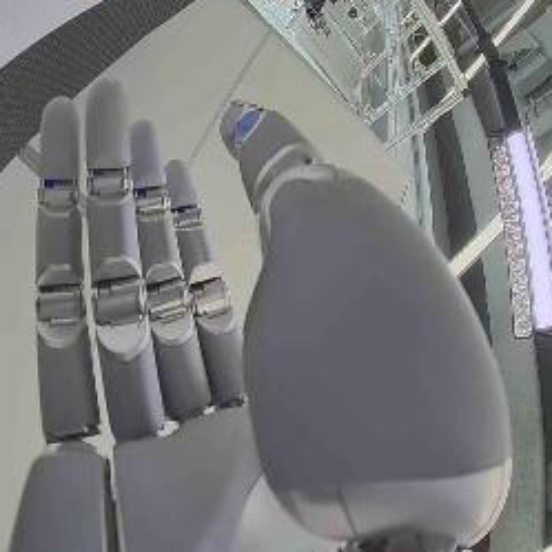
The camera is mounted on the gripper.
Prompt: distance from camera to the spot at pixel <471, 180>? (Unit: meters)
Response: 2.577 m

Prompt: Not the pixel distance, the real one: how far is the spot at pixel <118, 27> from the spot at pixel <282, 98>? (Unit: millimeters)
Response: 1084 mm

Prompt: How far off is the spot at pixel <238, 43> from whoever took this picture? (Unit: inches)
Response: 47.7 in

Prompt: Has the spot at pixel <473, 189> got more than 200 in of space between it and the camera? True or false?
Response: False

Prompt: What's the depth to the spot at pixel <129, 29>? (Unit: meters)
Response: 0.382 m

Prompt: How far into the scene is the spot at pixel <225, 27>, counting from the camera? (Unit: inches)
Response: 45.2 in

